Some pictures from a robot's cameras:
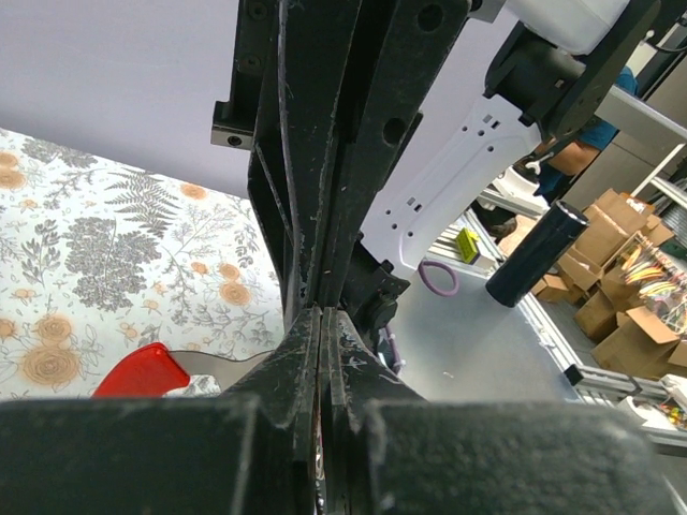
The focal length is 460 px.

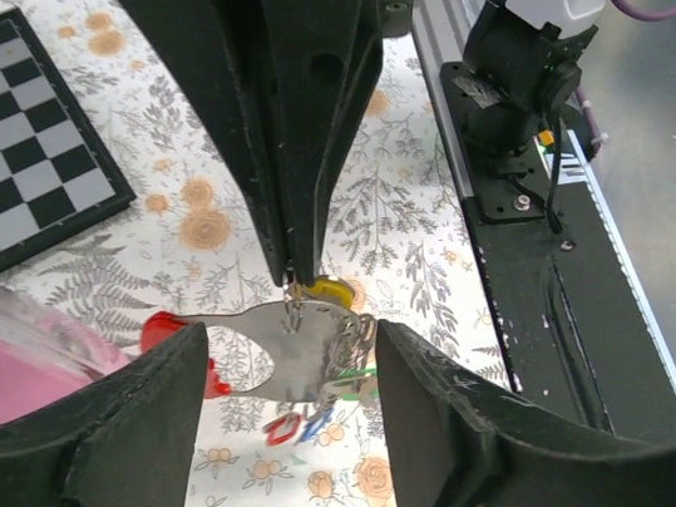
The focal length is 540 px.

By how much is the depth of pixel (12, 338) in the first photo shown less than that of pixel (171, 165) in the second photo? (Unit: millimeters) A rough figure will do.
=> 123 mm
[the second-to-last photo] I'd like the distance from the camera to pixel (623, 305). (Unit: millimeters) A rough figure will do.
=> 2947 mm
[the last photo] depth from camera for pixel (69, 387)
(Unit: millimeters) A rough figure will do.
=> 306 mm
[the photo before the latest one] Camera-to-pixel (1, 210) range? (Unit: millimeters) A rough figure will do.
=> 494 mm
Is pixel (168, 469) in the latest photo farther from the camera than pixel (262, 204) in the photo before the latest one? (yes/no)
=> no
